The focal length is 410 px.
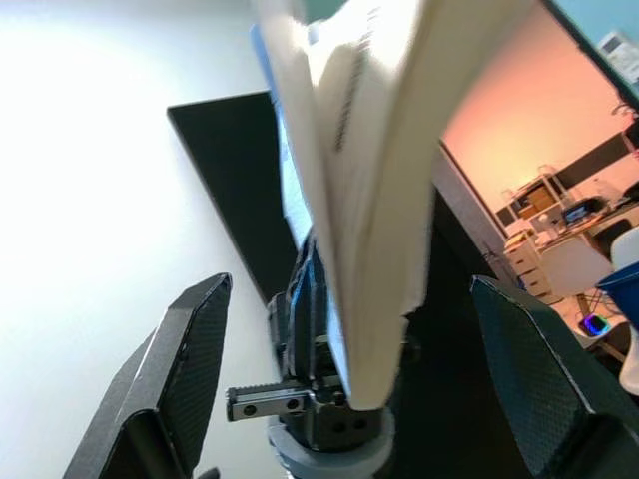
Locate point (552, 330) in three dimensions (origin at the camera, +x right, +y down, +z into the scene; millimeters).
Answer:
(46, 19, 79)

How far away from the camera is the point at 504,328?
9.5cm

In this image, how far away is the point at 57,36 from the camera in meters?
0.870

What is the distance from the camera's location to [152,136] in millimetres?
862

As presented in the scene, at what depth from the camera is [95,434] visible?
0.063 m

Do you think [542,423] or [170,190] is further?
[170,190]

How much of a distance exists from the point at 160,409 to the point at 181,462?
0.015 metres

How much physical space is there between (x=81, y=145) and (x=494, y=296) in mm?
920

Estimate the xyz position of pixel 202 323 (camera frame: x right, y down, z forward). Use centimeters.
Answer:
(-2.5, 1.9, 8.6)

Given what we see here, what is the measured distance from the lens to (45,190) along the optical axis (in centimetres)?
78.8

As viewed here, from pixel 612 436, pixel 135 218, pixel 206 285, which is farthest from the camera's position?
pixel 135 218

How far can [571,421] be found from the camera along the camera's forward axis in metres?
0.068

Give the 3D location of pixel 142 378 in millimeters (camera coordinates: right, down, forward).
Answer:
(-31, 26, 71)

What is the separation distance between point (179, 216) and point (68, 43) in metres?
0.457

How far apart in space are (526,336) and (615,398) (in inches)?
0.79

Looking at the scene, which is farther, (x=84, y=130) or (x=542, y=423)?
(x=84, y=130)

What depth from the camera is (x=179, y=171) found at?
85.5 cm

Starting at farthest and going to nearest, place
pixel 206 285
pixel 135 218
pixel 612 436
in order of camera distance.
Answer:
1. pixel 135 218
2. pixel 206 285
3. pixel 612 436

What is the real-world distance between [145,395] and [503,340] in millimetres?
78

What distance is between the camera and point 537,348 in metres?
0.080

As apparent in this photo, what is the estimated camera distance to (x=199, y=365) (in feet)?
0.271

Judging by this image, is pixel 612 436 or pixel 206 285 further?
pixel 206 285

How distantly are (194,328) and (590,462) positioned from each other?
2.99 inches
